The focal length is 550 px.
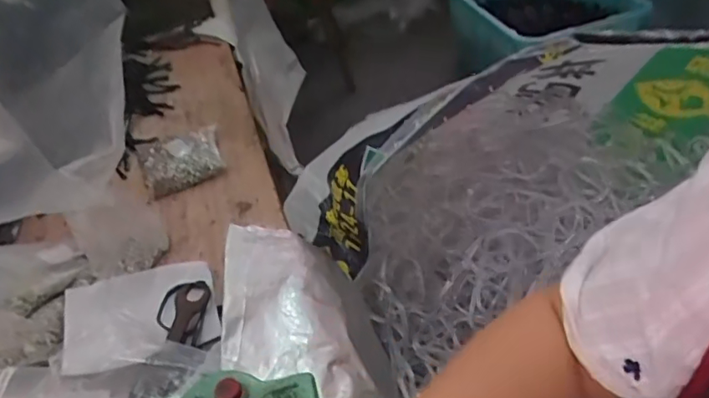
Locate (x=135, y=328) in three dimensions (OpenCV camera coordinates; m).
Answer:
(-0.218, 0.128, 0.544)

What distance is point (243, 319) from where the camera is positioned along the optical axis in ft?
1.913

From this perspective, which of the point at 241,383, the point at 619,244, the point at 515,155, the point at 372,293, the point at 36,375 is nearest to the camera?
the point at 619,244

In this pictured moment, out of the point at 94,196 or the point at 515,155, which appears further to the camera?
the point at 515,155

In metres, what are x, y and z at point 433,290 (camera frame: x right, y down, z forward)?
(0.136, 0.158, 0.944)

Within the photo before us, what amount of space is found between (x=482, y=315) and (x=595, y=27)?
0.484 m

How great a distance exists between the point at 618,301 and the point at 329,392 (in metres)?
0.297

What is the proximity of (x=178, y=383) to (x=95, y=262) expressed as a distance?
0.232 m

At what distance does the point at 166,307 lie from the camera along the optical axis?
0.625 m

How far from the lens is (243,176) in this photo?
3.144ft

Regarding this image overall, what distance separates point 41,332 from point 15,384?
8.9 cm

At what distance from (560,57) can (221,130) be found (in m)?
0.616

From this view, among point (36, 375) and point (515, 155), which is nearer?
point (36, 375)

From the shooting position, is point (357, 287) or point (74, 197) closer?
point (74, 197)

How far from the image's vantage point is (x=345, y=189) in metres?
0.759

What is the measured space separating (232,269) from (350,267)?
9.11 inches

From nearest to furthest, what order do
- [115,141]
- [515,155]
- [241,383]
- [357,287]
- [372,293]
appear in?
[241,383]
[115,141]
[357,287]
[372,293]
[515,155]

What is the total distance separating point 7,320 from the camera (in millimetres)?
596

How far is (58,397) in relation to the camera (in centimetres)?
53.1

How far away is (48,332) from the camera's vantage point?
2.001 feet

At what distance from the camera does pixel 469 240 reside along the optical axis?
1.003m

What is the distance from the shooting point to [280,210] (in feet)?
2.726

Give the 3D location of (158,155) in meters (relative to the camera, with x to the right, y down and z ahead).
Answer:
(-0.319, -0.071, 0.891)
